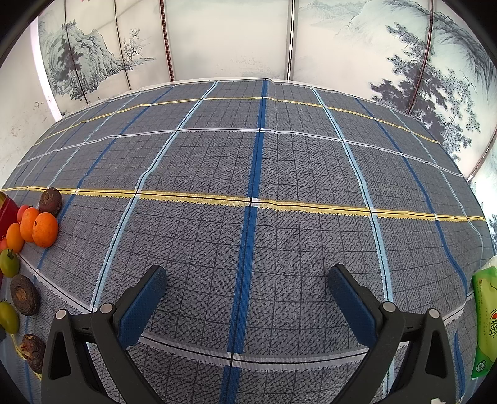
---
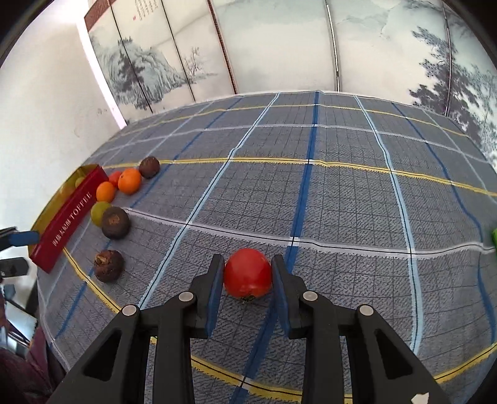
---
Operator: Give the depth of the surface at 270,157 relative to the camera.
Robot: From where the picture was taken, the surface at 270,157 is about 23.3 centimetres away.
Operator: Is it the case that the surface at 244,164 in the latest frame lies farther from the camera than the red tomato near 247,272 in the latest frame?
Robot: yes
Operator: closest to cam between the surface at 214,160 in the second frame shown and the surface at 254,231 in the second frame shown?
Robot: The surface at 214,160 in the second frame shown and the surface at 254,231 in the second frame shown differ in depth, and the closer of them is the surface at 254,231 in the second frame shown.
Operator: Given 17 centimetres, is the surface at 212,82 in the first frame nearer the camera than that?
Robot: no
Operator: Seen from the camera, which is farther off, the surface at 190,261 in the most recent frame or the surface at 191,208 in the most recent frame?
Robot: Ranking the surface at 190,261 in the most recent frame and the surface at 191,208 in the most recent frame by depth, the farther comes out as the surface at 191,208 in the most recent frame.
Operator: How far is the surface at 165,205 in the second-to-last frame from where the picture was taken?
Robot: From the look of it, the surface at 165,205 in the second-to-last frame is 14.5 centimetres from the camera.
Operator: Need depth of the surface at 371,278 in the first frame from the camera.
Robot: The camera sees the surface at 371,278 in the first frame at a depth of 10.6 centimetres.
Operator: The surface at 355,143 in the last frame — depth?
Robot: The distance between the camera and the surface at 355,143 in the last frame comes out to 22.0 centimetres.
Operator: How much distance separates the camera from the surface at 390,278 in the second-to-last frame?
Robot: The camera sees the surface at 390,278 in the second-to-last frame at a depth of 10.4 centimetres.
